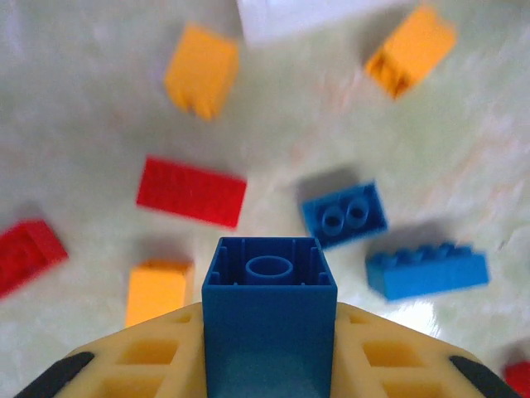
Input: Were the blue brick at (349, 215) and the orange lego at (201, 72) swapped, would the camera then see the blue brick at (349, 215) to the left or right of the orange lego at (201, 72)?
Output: left
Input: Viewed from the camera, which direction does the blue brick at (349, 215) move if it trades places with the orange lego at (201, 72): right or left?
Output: left
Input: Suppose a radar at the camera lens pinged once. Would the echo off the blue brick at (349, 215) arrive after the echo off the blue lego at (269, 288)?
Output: yes
